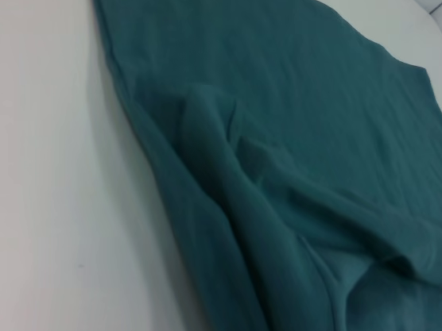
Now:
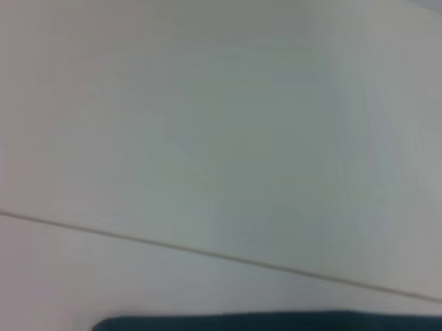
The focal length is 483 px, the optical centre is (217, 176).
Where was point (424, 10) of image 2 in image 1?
out of view
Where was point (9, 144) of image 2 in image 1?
out of view
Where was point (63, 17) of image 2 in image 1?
out of view
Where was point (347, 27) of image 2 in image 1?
out of view
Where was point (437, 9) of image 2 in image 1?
out of view
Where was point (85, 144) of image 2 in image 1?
out of view
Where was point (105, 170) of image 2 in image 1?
out of view
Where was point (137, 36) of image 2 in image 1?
out of view
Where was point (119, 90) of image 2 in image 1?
out of view
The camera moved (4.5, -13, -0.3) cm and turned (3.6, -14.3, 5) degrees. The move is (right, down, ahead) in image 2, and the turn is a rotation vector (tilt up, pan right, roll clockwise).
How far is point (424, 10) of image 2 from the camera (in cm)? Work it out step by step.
Same point in image 1: out of view, so can't triangulate
Depth by eye ≈ 81.9 cm
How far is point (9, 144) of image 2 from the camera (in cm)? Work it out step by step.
Same point in image 1: out of view, so can't triangulate
Depth by eye ≈ 31.6 cm
